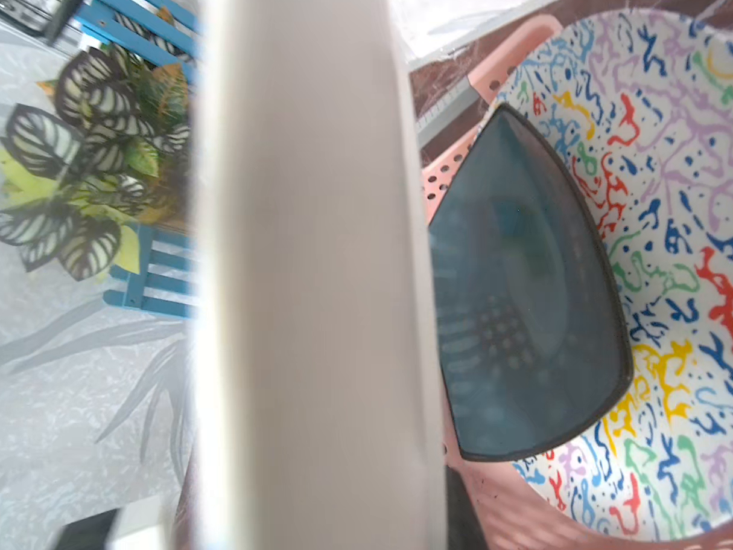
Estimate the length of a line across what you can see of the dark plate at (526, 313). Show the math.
Physical size ≈ 19.3 cm
Edges: (486, 118), (554, 448)
Size in pixels = √((554 − 486)² + (448 − 118)²) = 337 px
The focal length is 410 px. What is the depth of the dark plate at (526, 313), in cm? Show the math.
Depth = focal length × physical size ÷ size in pixels = 410 × 19.3 ÷ 337 = 23.5 cm
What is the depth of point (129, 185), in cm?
37.3
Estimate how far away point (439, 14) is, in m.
0.453
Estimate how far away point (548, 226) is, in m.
0.222
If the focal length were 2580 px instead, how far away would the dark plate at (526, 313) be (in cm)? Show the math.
Depth = focal length × physical size ÷ size in pixels = 2580 × 19.3 ÷ 337 = 147.8 cm
